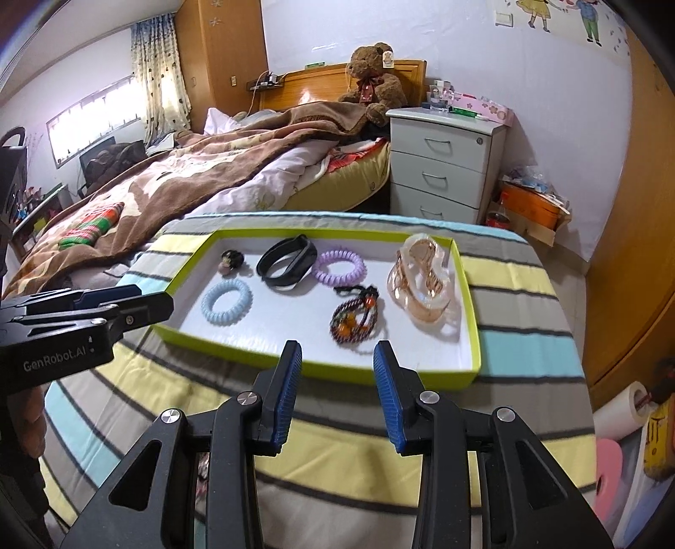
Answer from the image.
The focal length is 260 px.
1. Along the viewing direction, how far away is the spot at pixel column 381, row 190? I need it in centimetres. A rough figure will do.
107 centimetres
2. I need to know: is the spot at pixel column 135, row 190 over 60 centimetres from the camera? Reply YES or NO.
YES
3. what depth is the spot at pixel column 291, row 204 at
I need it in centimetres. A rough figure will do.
75 centimetres
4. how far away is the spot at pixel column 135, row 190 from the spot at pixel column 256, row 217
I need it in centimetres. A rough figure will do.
89 centimetres
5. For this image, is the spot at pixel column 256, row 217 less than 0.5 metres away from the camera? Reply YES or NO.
YES
